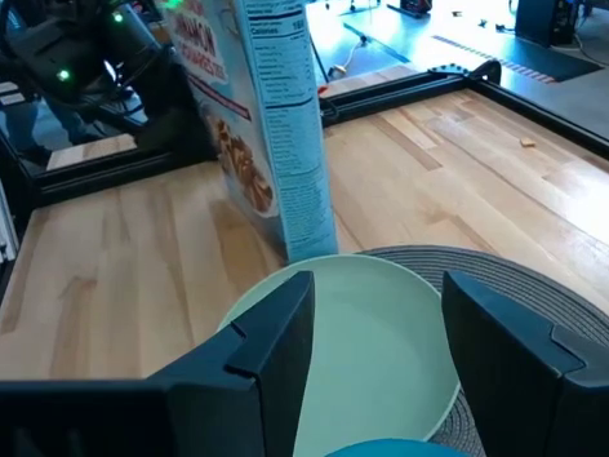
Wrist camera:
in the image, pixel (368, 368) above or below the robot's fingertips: below
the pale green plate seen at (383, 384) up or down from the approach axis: down
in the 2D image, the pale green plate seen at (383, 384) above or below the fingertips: below
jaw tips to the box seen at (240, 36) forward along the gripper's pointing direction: 223 mm
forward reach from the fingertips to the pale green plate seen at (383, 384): 170 mm
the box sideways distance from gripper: 85 mm to the left
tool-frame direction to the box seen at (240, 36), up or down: up
